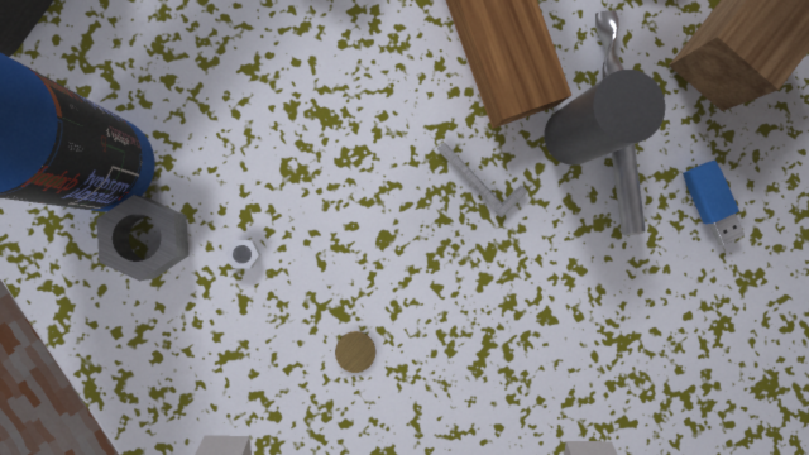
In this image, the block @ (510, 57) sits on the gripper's right.
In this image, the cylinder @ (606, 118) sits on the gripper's right.
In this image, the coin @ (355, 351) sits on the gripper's left.
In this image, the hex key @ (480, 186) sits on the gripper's right.
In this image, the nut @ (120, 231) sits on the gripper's left.
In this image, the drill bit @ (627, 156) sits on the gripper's right.
